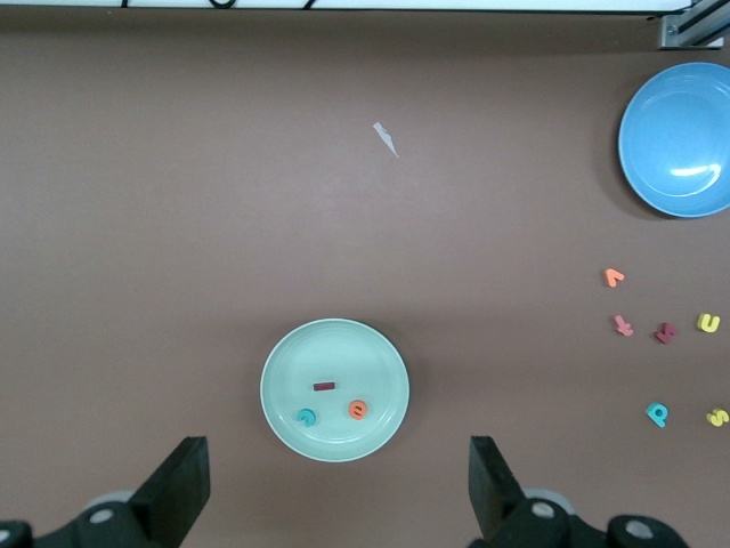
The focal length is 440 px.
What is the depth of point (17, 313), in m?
0.60
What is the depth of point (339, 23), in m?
0.57
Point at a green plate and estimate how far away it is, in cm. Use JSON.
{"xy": [343, 353], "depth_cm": 60.2}
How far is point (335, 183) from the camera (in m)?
0.59
